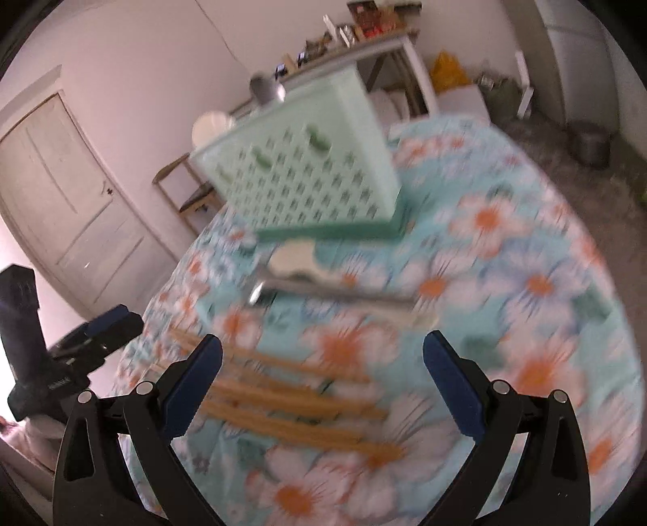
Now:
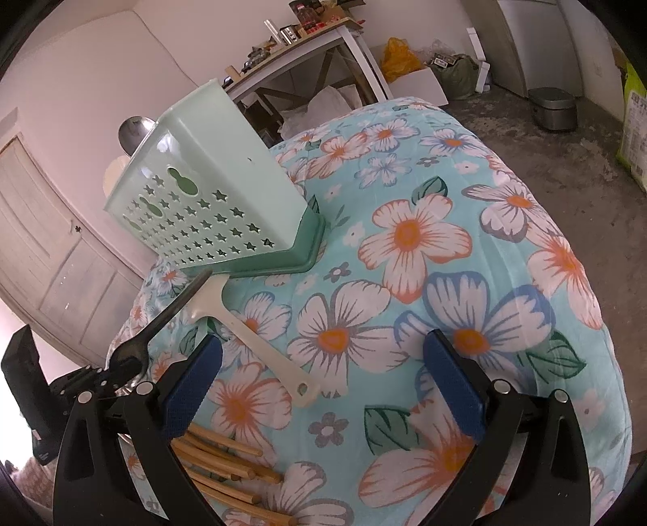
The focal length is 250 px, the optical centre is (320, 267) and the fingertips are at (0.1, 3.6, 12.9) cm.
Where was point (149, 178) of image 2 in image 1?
[276, 131]
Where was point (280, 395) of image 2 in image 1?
[385, 335]
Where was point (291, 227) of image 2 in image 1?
[392, 200]
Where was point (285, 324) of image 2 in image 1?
[387, 276]
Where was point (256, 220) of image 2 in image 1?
[373, 185]
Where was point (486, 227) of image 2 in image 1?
[541, 221]
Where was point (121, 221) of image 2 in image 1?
[203, 174]
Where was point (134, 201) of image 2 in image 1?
[241, 152]
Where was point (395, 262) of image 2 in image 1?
[479, 236]
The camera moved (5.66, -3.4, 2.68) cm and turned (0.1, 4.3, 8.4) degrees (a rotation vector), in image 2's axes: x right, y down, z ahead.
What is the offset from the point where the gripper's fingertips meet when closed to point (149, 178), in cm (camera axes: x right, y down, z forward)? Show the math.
Same point in image 1: (276, 131)
Lens distortion: too large to triangulate
Depth by eye ≈ 13.2 cm
Right of the camera ≈ -11.6 cm
Down from the camera ≈ -6.0 cm
Offset = (right, down, depth) − fingertips = (-11.6, -6.0, 13.2) − (0.1, 3.6, 12.9) = (-11.7, -9.6, 0.3) cm
Between the fingers? no
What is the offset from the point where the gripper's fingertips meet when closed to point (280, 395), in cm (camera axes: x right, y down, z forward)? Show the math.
Same point in image 1: (385, 335)
Lens distortion: too large to triangulate
Depth by eye ≈ 12.0 cm
Right of the camera ≈ -2.2 cm
Down from the camera ≈ 6.8 cm
Offset = (right, down, depth) − fingertips = (-2.2, 6.8, 12.0) − (0.1, 3.6, 12.9) = (-2.3, 3.2, -0.9) cm
Between the fingers? no
